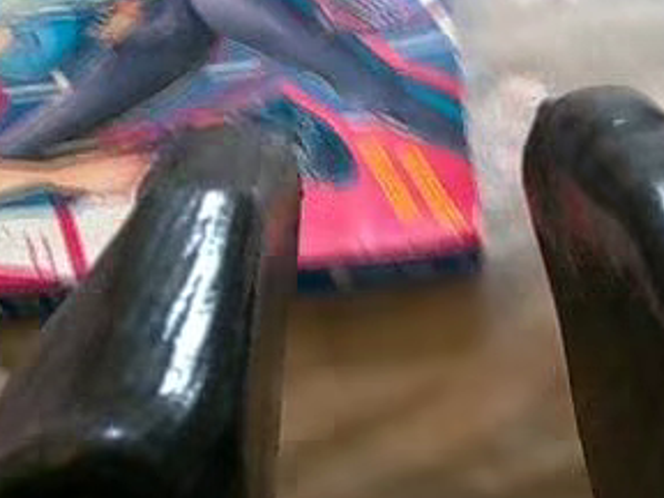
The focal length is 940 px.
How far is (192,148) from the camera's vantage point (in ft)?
0.270

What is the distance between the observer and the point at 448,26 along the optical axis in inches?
10.51

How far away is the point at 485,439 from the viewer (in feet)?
0.753

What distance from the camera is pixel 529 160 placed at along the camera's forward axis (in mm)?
102

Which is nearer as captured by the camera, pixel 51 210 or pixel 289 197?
pixel 289 197

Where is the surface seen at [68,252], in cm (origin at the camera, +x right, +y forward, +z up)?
(-6.7, 23.7, -0.1)

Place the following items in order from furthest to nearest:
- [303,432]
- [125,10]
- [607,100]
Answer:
[125,10] → [303,432] → [607,100]

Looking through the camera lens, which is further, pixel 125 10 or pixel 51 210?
pixel 125 10

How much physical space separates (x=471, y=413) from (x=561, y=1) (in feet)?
0.467

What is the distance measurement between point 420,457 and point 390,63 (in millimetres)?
110

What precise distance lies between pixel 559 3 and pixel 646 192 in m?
0.240

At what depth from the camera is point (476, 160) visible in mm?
254

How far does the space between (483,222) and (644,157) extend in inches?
6.64

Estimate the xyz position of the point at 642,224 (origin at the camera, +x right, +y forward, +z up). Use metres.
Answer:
(0.023, 0.068, 0.002)

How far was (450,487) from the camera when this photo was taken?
9.09 inches

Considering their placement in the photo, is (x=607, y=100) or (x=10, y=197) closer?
(x=607, y=100)

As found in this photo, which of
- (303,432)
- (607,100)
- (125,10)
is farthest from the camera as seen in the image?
(125,10)

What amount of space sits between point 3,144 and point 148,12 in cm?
6.2

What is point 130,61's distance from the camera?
0.914ft

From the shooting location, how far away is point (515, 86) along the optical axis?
0.270m

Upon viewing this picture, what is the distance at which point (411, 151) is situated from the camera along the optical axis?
9.54 inches

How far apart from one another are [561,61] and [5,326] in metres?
0.173

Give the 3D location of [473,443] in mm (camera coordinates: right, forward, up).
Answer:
(35, 229, -49)
